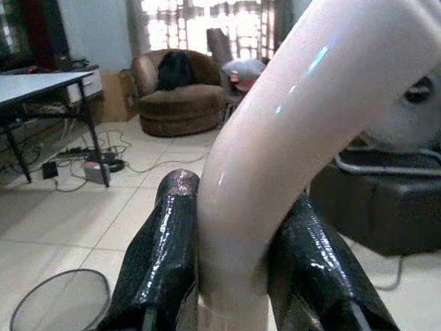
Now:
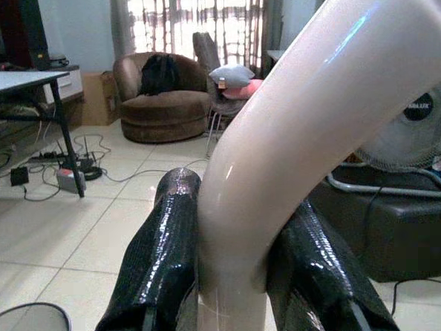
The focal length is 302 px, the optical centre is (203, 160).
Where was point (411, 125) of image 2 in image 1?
[413, 108]
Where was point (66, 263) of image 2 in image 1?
[98, 244]
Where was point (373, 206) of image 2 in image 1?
[378, 186]
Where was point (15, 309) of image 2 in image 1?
[63, 274]
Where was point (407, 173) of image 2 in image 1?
[410, 153]
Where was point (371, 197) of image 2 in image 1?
[376, 177]
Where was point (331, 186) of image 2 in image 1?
[339, 169]
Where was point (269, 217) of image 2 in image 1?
on the gripper
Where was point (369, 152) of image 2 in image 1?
[374, 136]
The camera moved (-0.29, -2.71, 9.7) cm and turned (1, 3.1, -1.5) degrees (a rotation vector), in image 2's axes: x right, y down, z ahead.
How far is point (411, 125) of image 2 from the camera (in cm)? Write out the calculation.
Match in image 1: (413, 108)
Lens distortion: small
With the camera's turn undone = (413, 108) rotated by (-1, -3.1, 1.5) degrees = (390, 120)
Disparity in x = 390 - 411 = -21 px
Pixels from centre = 390 - 203 = 187 px
Depth = (focal length * move right - pixels from centre * move ahead) / disparity = (302 * (-0.29) - 187 * 9.7) / (-21) = (-87.58 - 1813.9) / (-21) = -1901.48 / (-21) = 90.5 cm
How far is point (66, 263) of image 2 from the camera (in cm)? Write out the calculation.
Match in image 1: (98, 244)
Lens distortion: small
With the camera's turn undone = (98, 244) rotated by (-1, -3.1, 1.5) degrees = (76, 248)
Disparity in y = 248 - 263 = -15 px
Pixels from centre = 248 - 160 = 88 px
Depth = (focal length * move down - pixels from centre * move ahead) / disparity = (302 * (-2.71) - 88 * 9.7) / (-15) = (-818.42 - 853.6) / (-15) = -1672.02 / (-15) = 111.5 cm
